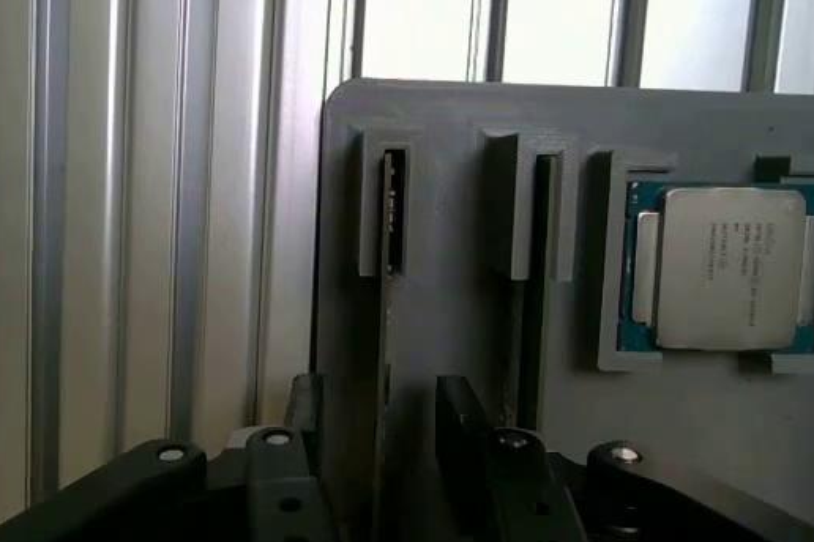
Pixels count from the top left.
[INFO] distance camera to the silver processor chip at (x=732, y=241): 15.8 centimeters
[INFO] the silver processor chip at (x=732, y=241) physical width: 3.7 centimeters
